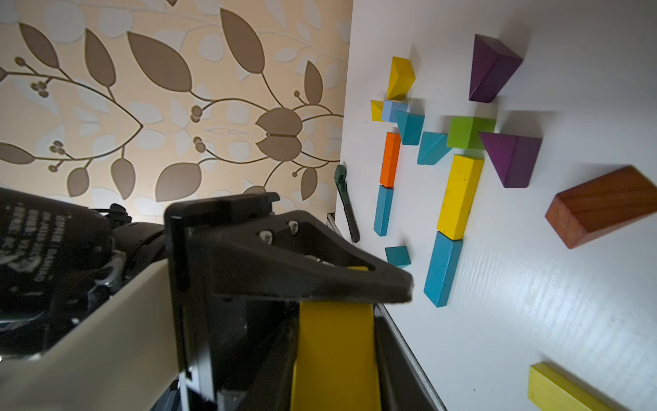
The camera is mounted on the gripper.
- which nearer the yellow block near (334, 356) or the point at (82, 235): The yellow block near (334, 356)
- far object the teal wedge near (432, 147) vs the green cube near (468, 134): The teal wedge
- closer to camera (the point at (588, 47) vs the point at (254, 38)): The point at (588, 47)
